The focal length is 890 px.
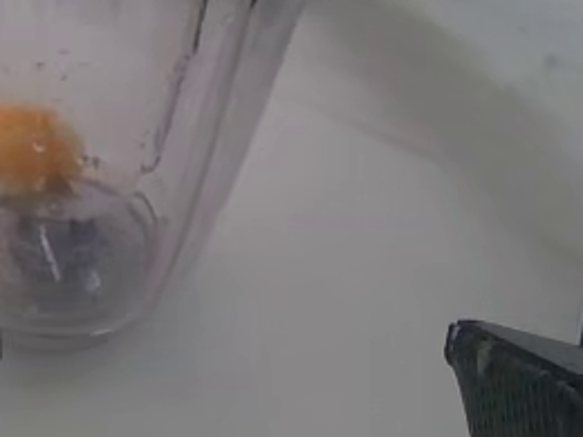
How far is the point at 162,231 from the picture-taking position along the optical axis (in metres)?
0.25

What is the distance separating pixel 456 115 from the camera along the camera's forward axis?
1.434 feet

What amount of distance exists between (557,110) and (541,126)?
17 mm

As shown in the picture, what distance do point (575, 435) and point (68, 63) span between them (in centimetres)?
12.8

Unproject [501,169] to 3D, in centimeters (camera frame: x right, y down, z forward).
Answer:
(9.1, -2.1, 41.7)

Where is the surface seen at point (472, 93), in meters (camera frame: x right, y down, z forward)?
(0.084, -0.060, 0.451)

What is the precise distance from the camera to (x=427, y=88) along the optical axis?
17.55 inches

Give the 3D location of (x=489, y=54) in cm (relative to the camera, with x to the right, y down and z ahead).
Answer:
(9.7, -8.2, 47.6)

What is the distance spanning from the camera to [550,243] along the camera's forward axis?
0.39m

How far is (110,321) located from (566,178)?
233 mm

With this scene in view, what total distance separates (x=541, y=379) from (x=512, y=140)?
1.182 ft

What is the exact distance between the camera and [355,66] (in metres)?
0.45

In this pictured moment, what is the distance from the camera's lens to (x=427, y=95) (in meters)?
0.44

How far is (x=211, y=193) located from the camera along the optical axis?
0.844ft

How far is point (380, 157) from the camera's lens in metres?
0.40

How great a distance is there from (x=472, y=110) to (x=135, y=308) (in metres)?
0.22

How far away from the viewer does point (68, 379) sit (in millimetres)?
286

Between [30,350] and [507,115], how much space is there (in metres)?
0.26
